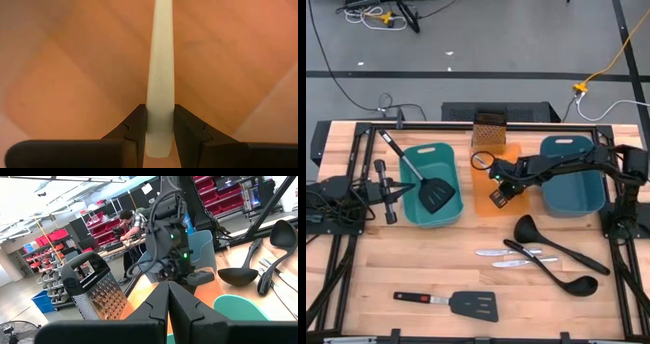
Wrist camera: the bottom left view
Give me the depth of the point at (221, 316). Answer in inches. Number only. 2.4
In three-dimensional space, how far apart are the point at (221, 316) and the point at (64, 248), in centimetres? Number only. 310.9
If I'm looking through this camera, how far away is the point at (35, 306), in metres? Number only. 3.764
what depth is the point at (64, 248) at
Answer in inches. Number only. 109.8
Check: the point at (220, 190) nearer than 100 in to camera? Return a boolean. False
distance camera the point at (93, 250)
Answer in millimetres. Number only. 3034
